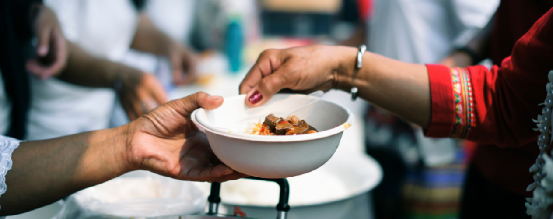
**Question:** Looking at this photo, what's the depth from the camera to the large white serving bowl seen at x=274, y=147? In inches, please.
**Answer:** The large white serving bowl seen at x=274, y=147 sits about 11.7 inches away.

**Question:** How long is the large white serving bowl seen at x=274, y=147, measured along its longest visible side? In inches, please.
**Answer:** About 4.9 inches, I think.

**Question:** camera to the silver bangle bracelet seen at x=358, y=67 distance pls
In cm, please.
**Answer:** That's 42.2 centimeters.

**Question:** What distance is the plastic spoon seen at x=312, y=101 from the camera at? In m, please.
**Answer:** The depth is 0.398 meters.

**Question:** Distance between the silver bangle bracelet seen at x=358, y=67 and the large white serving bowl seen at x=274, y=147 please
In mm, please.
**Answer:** That's roughly 174 millimeters.

